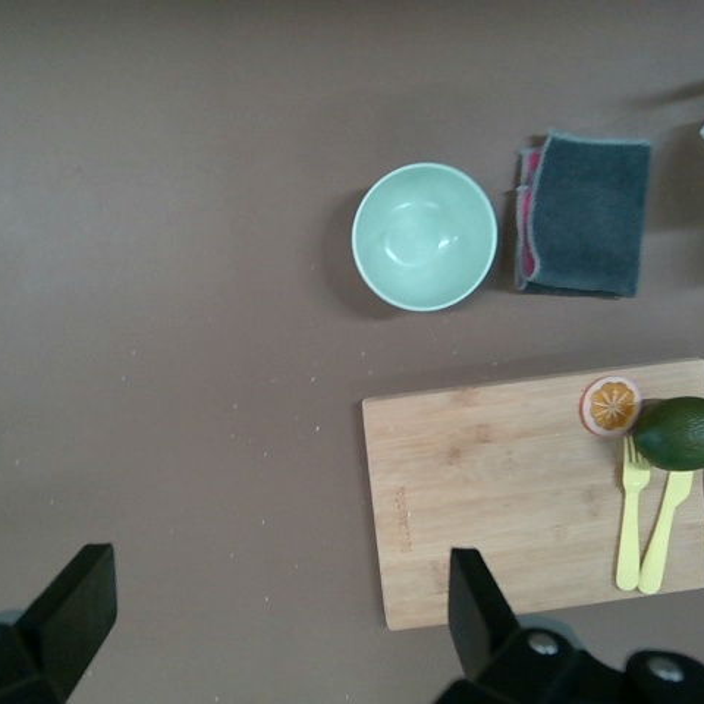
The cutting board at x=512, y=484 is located 429 mm from the end effector's fingertips.
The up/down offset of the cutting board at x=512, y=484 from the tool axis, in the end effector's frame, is 108 mm down.
